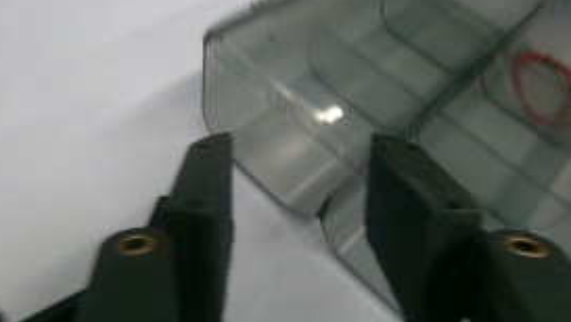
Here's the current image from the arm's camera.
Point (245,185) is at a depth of 17 cm.
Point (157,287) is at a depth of 6 cm.
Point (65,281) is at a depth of 14 cm.
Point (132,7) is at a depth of 22 cm.
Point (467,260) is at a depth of 8 cm.
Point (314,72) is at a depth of 21 cm.
